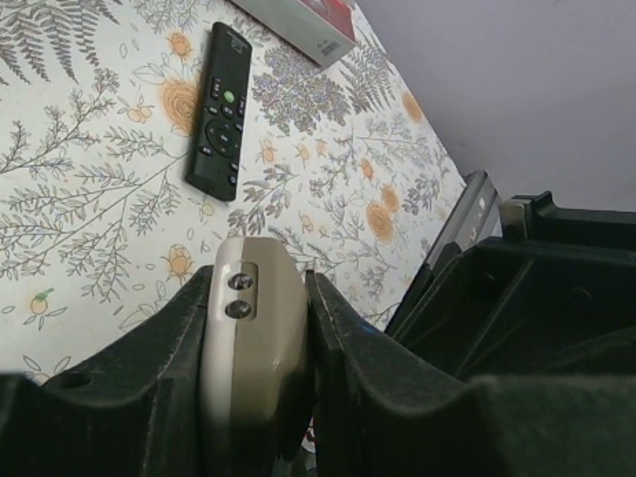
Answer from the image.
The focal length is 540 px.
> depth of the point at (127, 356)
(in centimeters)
Looks like 8cm.
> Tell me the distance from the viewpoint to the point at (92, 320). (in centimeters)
Close to 27cm.
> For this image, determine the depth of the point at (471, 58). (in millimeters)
It's about 680mm away.
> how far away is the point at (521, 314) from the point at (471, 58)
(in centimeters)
Approximately 58cm.
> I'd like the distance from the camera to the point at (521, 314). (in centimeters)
Maybe 17cm.
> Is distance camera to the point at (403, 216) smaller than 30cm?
no
